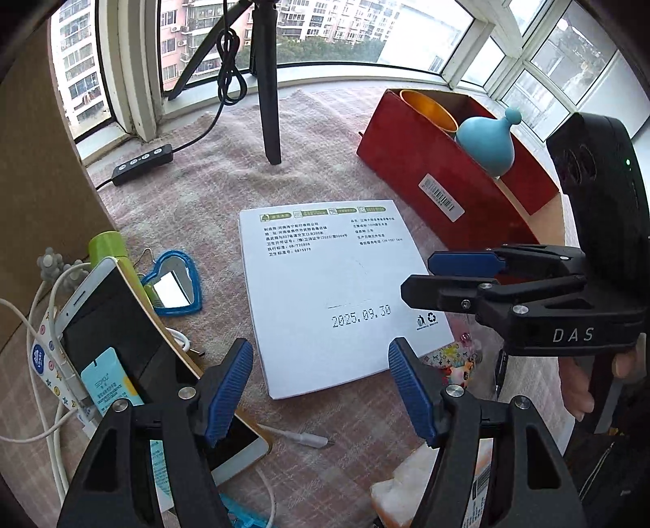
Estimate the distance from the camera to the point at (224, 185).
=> Roughly 19.9 cm from the viewpoint.
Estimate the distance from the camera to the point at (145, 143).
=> Roughly 19.9 cm from the viewpoint.
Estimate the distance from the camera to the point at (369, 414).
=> Roughly 15.3 cm from the viewpoint.
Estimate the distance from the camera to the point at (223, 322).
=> Roughly 15.5 cm from the viewpoint.
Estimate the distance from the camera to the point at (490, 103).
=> Roughly 76.1 cm from the viewpoint.
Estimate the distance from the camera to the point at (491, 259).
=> Roughly 14.4 cm from the viewpoint.
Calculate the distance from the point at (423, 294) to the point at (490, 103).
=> Approximately 127.0 cm.
